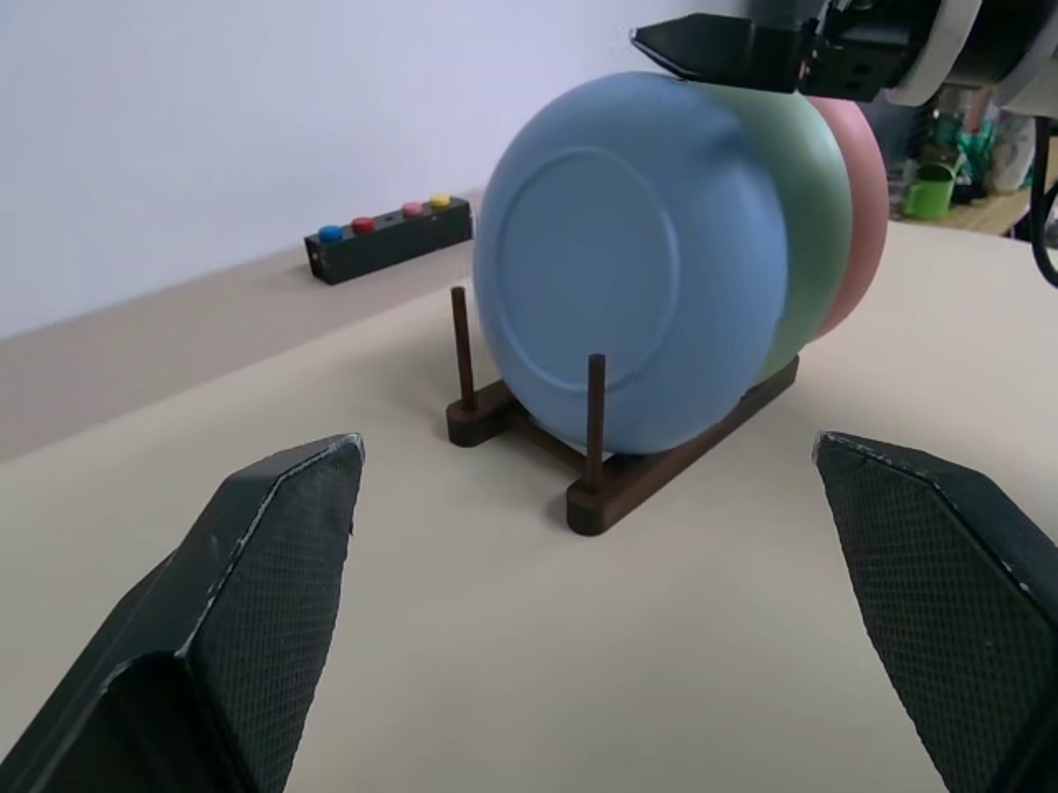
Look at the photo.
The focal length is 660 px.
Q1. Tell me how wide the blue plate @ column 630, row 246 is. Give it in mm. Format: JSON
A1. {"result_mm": 146}

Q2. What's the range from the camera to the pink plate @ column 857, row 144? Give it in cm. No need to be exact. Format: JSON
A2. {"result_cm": 30}

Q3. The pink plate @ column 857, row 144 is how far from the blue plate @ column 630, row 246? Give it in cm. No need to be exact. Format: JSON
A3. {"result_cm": 12}

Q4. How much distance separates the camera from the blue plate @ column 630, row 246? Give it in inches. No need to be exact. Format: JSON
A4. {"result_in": 11}

